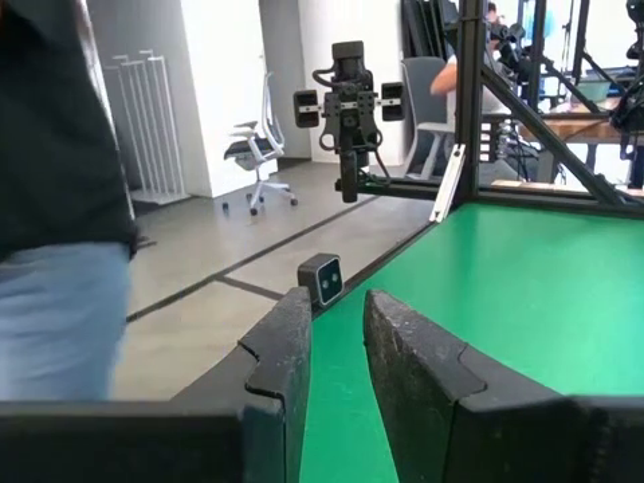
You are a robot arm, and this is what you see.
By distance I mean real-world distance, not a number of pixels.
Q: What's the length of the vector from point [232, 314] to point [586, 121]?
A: Approximately 68.5 in.
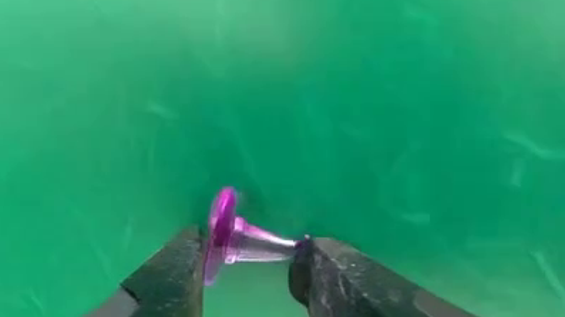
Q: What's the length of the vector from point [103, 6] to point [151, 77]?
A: Approximately 0.6 in.
